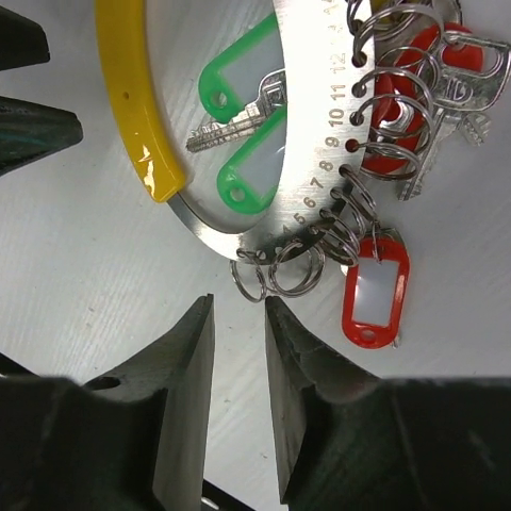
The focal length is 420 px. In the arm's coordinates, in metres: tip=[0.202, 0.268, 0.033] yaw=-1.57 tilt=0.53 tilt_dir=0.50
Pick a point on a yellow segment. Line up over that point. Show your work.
Yellow segment: pixel (120, 18)
Going straight down, the gripper lands at: (255, 274)
Gap right in the image ≈ -0.047 m
Gap up in the image ≈ 0.092 m
Image right, in the arm's axes = (cos(yaw), sin(yaw)) = (cos(-1.57), sin(-1.57)) = (0.001, -1.000)
Image up, in the arm's axes = (-sin(yaw), cos(yaw)) = (1.000, 0.001)
Move = gap right × image right + gap up × image up = -0.047 × (0.001, -1.000) + 0.092 × (1.000, 0.001) = (0.092, 0.047) m
Target = tip + move = (0.202, 0.268) + (0.092, 0.047) = (0.294, 0.315) m
Length of the move = √(0.092² + 0.047²) = 0.103 m
Lined up already (within 0.02 m)? 0.103 ≥ 0.02, so no
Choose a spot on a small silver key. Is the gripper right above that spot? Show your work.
Small silver key: pixel (210, 135)
Going straight down, the gripper lands at: (255, 274)
Gap right in the image ≈ -0.017 m
Gap up in the image ≈ 0.055 m
Image right, in the arm's axes = (cos(yaw), sin(yaw)) = (cos(-1.57), sin(-1.57)) = (0.001, -1.000)
Image up, in the arm's axes = (-sin(yaw), cos(yaw)) = (1.000, 0.001)
Move = gap right × image right + gap up × image up = -0.017 × (0.001, -1.000) + 0.055 × (1.000, 0.001) = (0.055, 0.017) m
Target = tip + move = (0.202, 0.268) + (0.055, 0.017) = (0.257, 0.285) m
Length of the move = √(0.055² + 0.017²) = 0.058 m
Lined up (within 0.02 m)? 0.058 ≥ 0.02, so no
